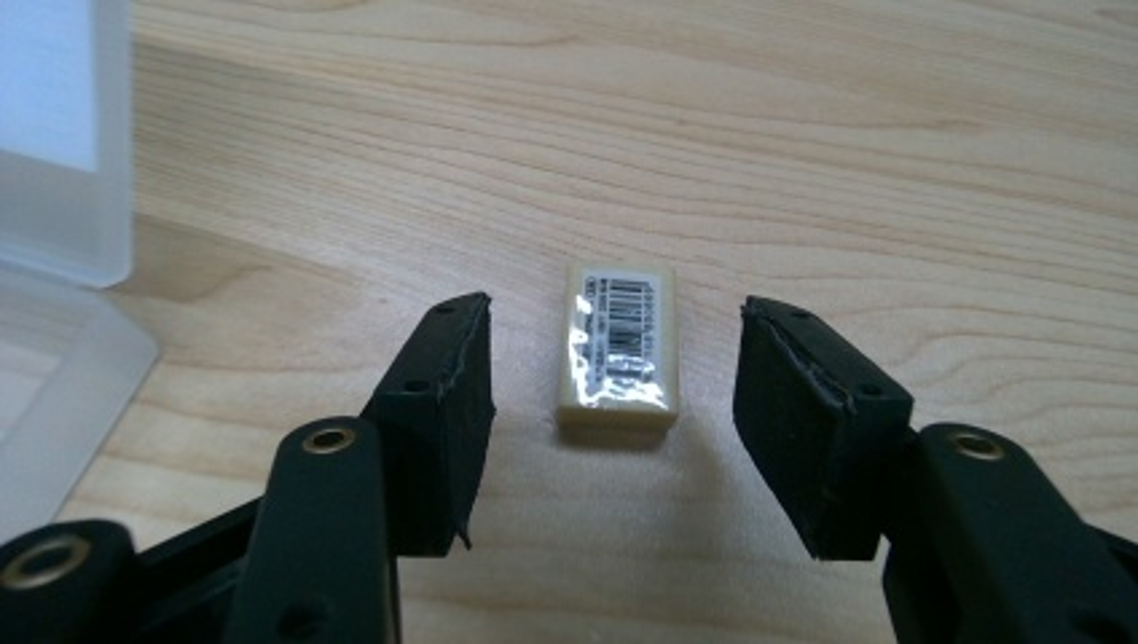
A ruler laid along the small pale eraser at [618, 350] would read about 3.3 centimeters.
